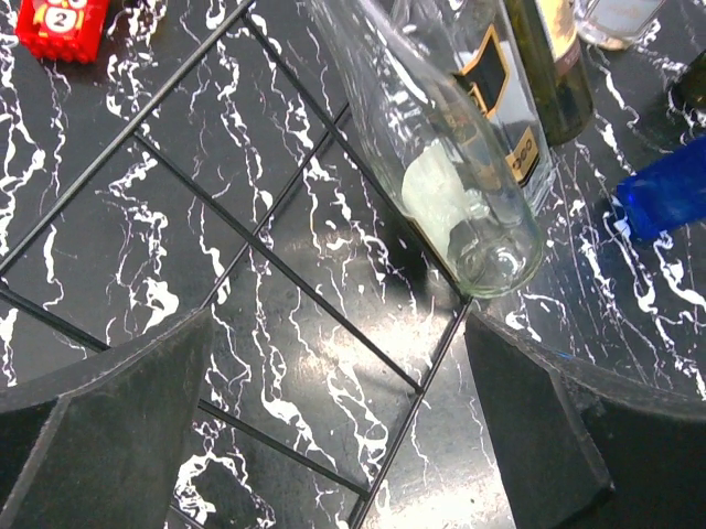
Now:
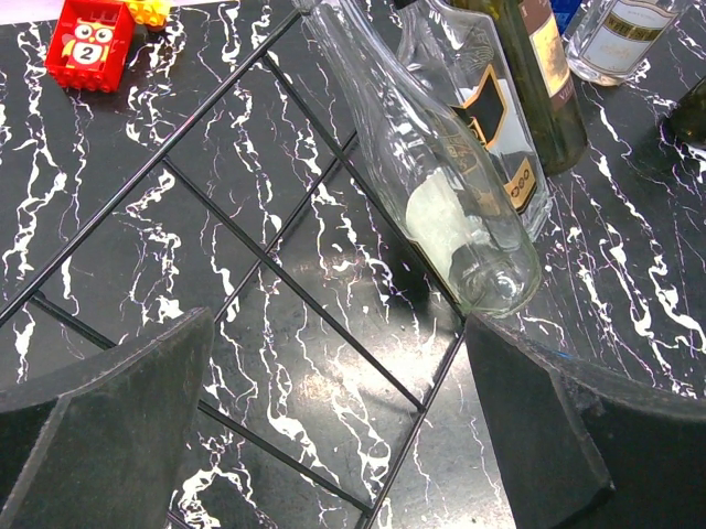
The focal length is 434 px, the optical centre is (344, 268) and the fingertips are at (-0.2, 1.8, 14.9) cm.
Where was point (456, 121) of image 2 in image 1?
[455, 88]
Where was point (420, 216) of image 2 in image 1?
[417, 191]
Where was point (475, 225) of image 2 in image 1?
[475, 199]
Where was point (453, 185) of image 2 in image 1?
[452, 158]
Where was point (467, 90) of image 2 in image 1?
[466, 55]
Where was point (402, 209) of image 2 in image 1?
[397, 184]
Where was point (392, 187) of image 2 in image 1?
[387, 161]
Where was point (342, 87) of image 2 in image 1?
[333, 54]
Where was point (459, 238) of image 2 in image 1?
[458, 213]
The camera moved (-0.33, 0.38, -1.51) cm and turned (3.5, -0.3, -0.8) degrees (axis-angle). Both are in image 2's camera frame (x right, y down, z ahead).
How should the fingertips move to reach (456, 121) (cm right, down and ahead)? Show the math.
Match in image 1: (455, 88)
Lens distortion: small
Without the rotation = (455, 88) rotated by (-3.5, 0.3, 0.8) degrees = (457, 120)
Parallax in x = 457 - 456 = 1 px, too small to triangulate
Estimated depth ≈ 29.5 cm
Right of the camera = (x - centre x) · depth / focal length = (456 - 344) · 29.5 / 434 = 7.6 cm
Down from the camera = (y - centre y) · depth / focal length = (121 - 268) · 29.5 / 434 = -10.0 cm
Offset = (right, down, depth) - fingertips = (7.6, -10.0, 29.5) - (-0.2, 1.8, 14.9) = (7.8, -11.8, 14.6) cm
Would closing now pinch that exact spot? no
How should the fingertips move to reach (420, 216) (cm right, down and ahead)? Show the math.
Match in image 1: (417, 191)
Lens distortion: small
Without the rotation = (417, 191) rotated by (-3.5, 0.3, 0.8) degrees = (420, 219)
Parallax in y = 219 - 216 = 3 px, too small to triangulate
Estimated depth ≈ 30.5 cm
Right of the camera = (x - centre x) · depth / focal length = (420 - 344) · 30.5 / 434 = 5.3 cm
Down from the camera = (y - centre y) · depth / focal length = (216 - 268) · 30.5 / 434 = -3.7 cm
Offset = (right, down, depth) - fingertips = (5.3, -3.7, 30.5) - (-0.2, 1.8, 14.9) = (5.5, -5.5, 15.6) cm
Would closing now pinch that exact spot? no
